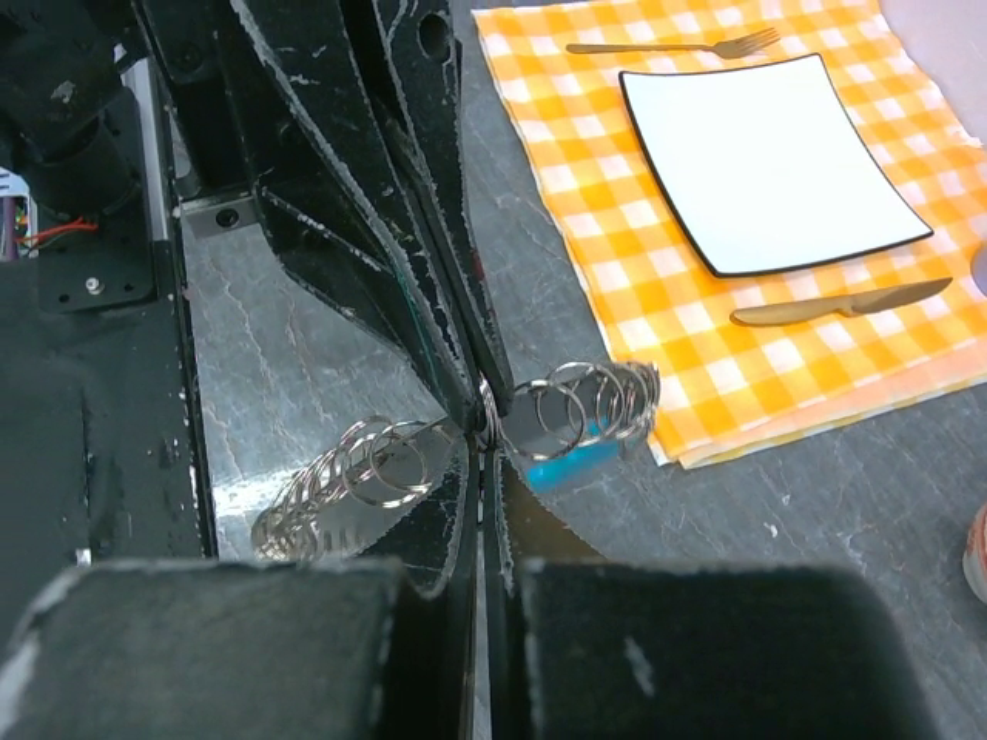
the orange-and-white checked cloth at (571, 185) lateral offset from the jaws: 7 cm right
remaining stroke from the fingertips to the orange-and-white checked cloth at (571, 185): 36 cm
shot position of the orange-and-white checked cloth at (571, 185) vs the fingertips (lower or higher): higher
